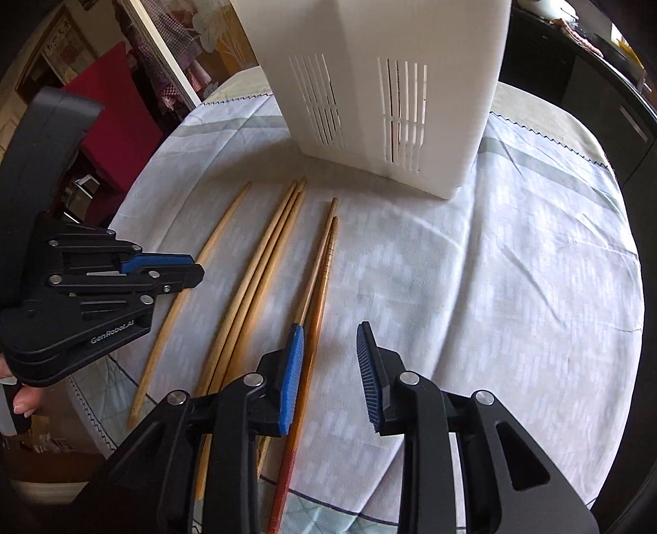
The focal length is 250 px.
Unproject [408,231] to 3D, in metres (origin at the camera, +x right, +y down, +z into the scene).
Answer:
(0.052, -0.026, 0.155)

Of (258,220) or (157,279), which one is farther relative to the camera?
(258,220)

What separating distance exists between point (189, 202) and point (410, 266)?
0.667 feet

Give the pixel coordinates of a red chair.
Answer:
(119, 119)

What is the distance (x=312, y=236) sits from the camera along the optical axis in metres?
0.167

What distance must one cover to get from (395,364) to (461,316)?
6.5 cm

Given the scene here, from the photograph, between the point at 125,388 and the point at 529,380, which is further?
the point at 125,388

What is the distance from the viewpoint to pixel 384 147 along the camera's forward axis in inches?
5.61

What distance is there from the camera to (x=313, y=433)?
12.2cm

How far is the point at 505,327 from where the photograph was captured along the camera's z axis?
120mm

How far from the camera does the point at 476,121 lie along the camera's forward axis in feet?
0.295

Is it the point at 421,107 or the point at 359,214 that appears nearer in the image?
the point at 421,107

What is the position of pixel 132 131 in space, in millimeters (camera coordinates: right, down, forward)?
(-808, -582, 698)

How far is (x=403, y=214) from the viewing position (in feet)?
0.524

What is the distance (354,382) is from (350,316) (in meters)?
0.038

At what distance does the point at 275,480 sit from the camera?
0.114 meters

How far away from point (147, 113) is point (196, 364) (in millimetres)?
1234

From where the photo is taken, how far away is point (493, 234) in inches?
5.55
